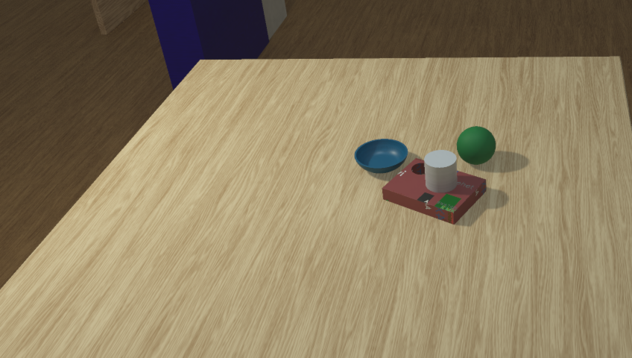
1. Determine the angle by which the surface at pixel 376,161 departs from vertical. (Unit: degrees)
89
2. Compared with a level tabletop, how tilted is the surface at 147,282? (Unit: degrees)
0
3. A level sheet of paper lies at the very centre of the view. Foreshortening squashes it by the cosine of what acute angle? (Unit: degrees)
56
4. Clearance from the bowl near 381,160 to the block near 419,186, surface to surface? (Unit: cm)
1
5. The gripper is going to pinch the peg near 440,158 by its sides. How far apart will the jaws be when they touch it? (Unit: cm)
4
